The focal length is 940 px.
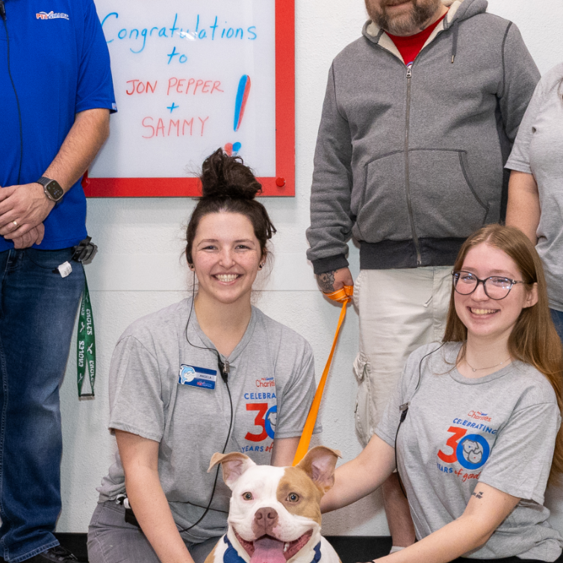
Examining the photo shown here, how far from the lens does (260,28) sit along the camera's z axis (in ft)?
8.81

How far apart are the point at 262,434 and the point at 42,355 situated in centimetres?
80

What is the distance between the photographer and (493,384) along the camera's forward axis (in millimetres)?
1908

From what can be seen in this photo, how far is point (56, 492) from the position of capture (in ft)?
8.67

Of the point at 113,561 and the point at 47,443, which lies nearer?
the point at 113,561

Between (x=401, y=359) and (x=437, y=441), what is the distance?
1.59ft

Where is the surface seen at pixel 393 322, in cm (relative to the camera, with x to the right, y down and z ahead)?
(28, 10, 237)

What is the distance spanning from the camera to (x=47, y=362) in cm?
255

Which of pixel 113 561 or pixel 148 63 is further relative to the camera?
pixel 148 63

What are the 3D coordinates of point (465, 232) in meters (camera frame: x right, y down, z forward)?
(0.46, -0.12, 2.33)

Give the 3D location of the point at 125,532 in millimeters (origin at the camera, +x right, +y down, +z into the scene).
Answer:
(-349, 561, 2105)

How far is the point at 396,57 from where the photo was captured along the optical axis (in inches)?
93.9

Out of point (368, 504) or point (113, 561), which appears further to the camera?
point (368, 504)

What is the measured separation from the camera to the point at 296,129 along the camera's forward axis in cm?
272

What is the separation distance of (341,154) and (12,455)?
4.01 ft

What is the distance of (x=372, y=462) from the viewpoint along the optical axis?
1964 mm

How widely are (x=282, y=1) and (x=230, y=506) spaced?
157cm

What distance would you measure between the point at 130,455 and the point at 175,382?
178mm

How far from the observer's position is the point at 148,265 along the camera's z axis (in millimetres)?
2772

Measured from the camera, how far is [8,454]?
103 inches

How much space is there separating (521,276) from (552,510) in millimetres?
1063
